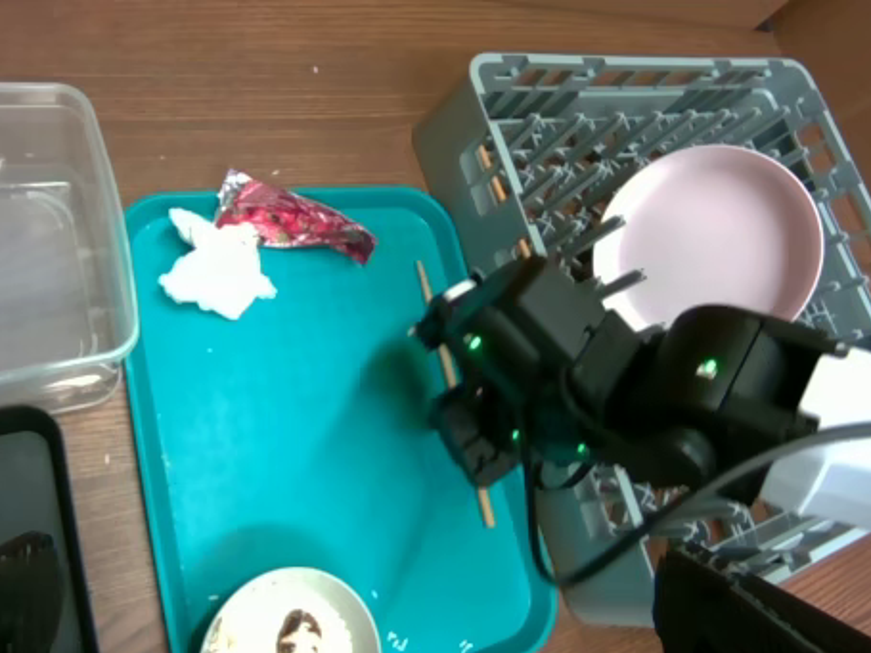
The distance between the camera and the white tissue comes out to 47 cm.
Centering the tool tip on the white tissue calls for a sideways translation of 11 cm to the left.
